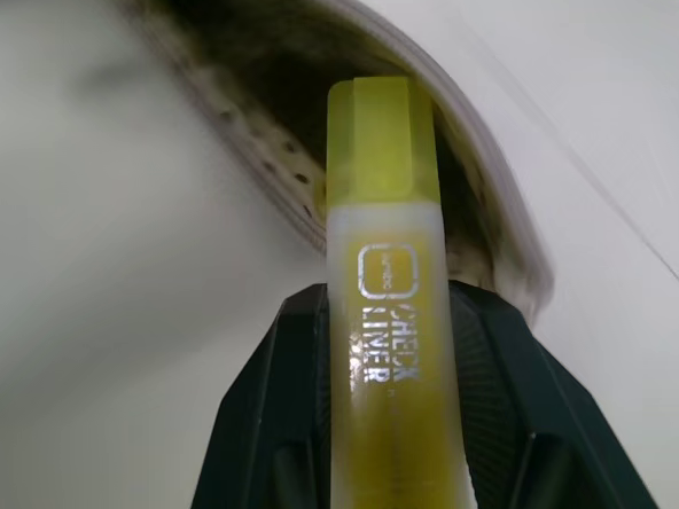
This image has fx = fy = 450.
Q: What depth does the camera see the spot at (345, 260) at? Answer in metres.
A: 0.09 metres
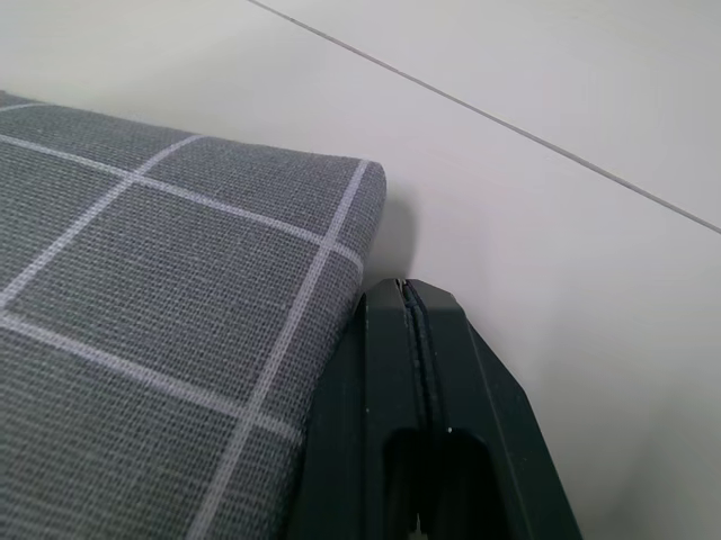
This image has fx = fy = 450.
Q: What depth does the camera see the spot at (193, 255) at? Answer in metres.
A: 0.08 metres
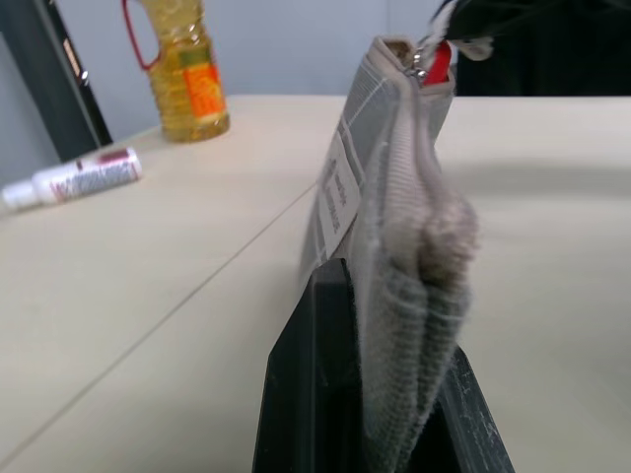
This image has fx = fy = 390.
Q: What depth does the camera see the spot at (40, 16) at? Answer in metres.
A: 0.74 metres
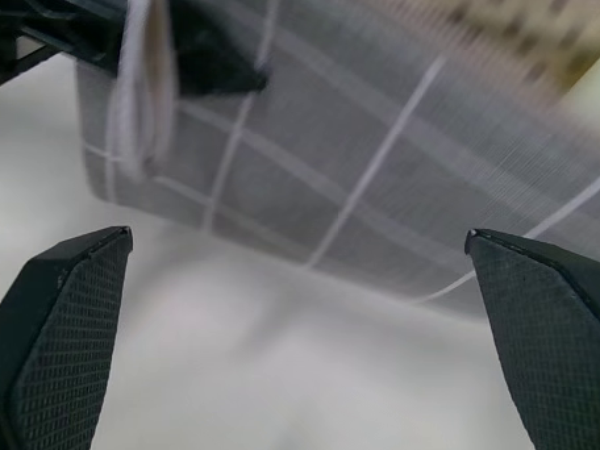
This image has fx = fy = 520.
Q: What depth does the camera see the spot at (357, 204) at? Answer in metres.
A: 0.18 metres
